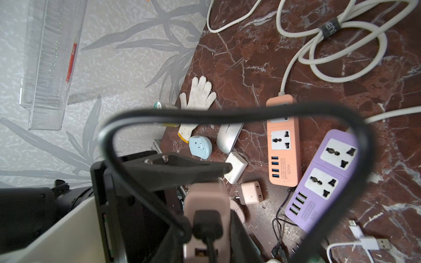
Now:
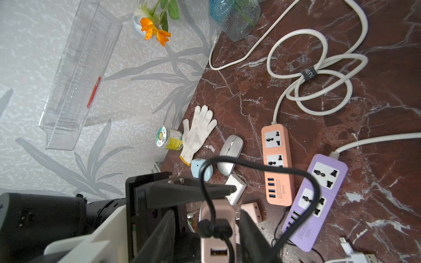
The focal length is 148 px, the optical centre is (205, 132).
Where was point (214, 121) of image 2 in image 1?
[213, 94]
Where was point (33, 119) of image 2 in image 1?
[12, 97]
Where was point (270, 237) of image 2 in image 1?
[271, 217]
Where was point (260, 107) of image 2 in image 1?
[266, 76]
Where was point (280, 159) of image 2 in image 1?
[287, 136]
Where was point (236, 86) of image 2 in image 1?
[238, 51]
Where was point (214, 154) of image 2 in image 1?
[213, 131]
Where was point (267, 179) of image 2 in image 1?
[270, 157]
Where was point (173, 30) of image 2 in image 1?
out of view
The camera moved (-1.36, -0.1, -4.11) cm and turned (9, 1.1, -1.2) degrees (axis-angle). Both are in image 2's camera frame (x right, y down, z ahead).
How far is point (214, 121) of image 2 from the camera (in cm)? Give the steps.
In image 1: (213, 94)
Lens distortion: small
Without the rotation = (213, 94) rotated by (-9, -1.1, 1.2) degrees = (211, 118)
Disparity in x = 211 - 214 = -3 px, too small to triangulate
Estimated depth: about 50.2 cm
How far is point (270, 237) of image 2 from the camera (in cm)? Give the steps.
In image 1: (271, 217)
Lens distortion: small, but non-square pixels can throw off triangulation
Estimated depth: about 32.5 cm
